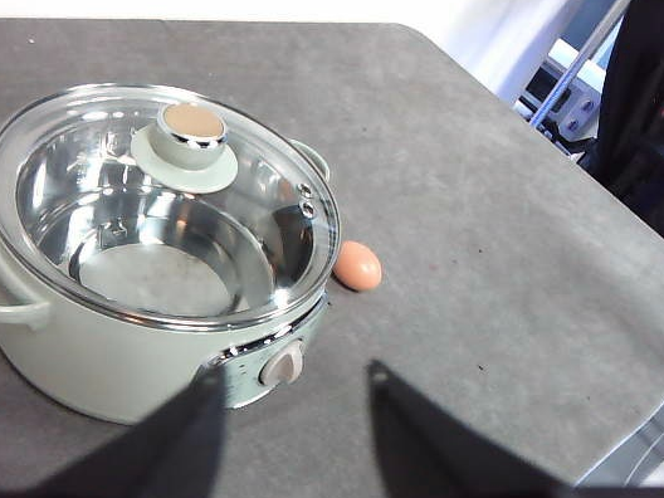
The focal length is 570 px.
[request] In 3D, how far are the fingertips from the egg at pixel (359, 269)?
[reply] That's about 44.4 cm.
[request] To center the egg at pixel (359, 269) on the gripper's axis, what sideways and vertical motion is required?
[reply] To line the gripper up with the egg at pixel (359, 269) in its own frame, it should move 6.0 cm right and 13.0 cm down.
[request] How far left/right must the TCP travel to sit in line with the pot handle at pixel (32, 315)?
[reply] Roughly 14.8 cm left.
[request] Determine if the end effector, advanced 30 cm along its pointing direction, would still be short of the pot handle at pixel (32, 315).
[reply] no
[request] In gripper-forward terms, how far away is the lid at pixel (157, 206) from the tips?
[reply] Something like 36.9 cm.
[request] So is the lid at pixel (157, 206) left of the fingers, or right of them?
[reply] Confirmed: left.
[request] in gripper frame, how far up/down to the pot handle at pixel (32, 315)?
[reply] You'd move 6.6 cm down.
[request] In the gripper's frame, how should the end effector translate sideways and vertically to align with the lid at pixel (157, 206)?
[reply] It's 12.0 cm left and 5.3 cm down in the gripper's frame.
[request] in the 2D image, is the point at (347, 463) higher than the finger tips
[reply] No.
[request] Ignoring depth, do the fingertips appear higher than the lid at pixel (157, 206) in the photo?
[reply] No.
